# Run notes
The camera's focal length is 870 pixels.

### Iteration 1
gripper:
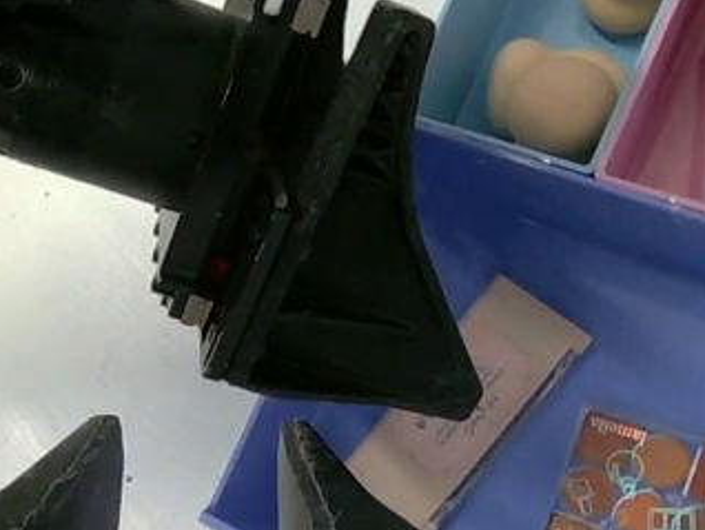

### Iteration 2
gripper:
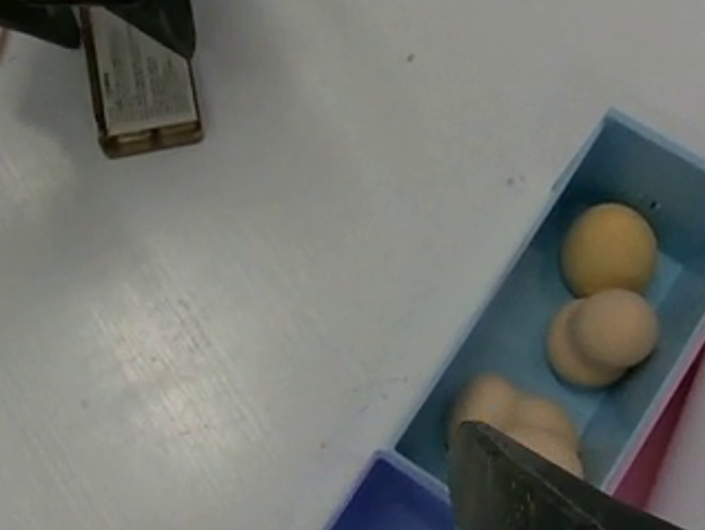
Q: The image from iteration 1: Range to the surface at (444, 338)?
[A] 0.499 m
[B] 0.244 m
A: [B]
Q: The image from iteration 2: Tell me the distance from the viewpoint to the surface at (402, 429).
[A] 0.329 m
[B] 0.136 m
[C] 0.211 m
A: [A]
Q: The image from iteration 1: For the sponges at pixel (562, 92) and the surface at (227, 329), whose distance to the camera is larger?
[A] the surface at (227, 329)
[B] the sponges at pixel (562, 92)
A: [B]
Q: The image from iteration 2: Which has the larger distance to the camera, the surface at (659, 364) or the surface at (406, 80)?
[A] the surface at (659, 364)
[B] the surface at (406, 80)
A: [B]
